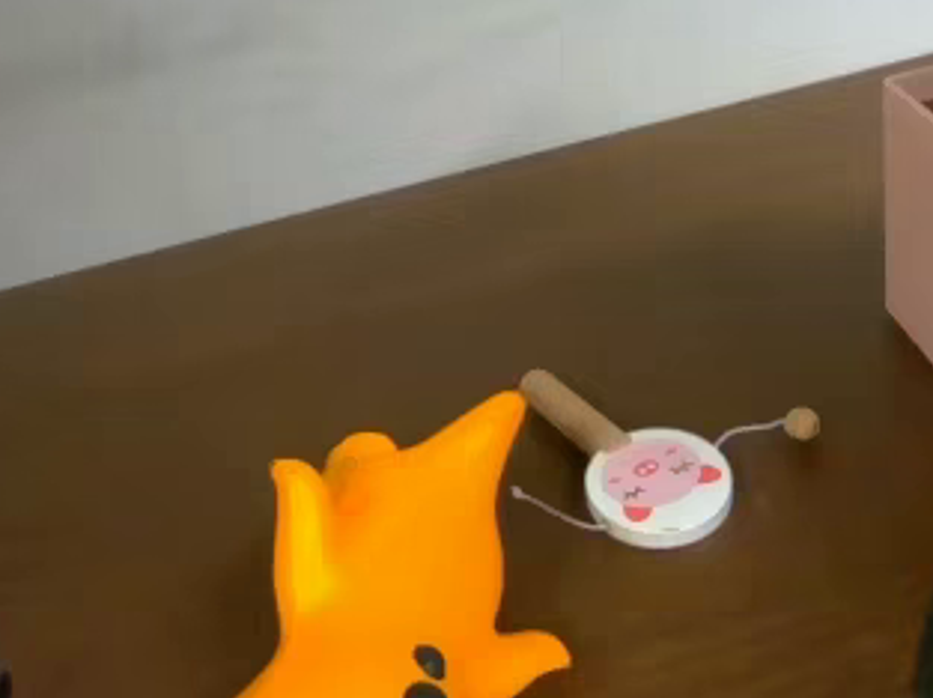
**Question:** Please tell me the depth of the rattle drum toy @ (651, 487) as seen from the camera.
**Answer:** roughly 33.0 centimetres

